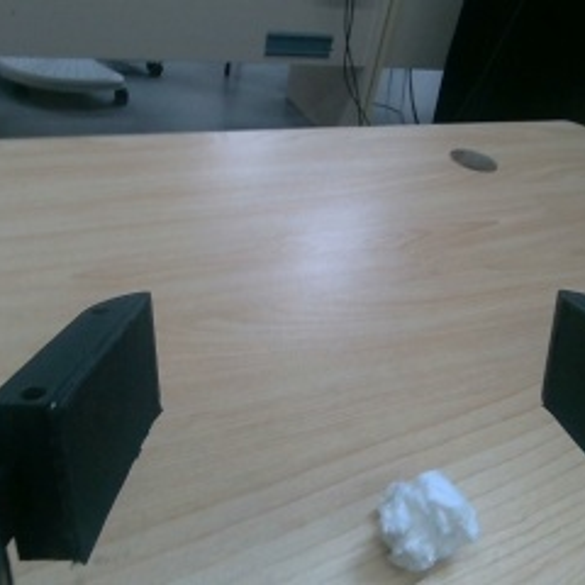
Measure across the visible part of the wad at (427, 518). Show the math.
Physical span ≈ 3.6 cm
Opposite edges: (383, 540), (466, 499)
Apparent span = √((466 − 383)² + (540 − 499)²) = 93 px
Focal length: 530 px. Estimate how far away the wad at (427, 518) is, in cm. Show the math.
Depth = focal length × physical span ÷ apparent span = 530 × 3.6 ÷ 93 = 20.5 cm
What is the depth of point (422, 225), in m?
0.415
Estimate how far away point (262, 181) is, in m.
0.428
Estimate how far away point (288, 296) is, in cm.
32.2
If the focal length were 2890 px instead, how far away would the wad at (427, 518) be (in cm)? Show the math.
Depth = focal length × physical span ÷ apparent span = 2890 × 3.6 ÷ 93 = 111.9 cm
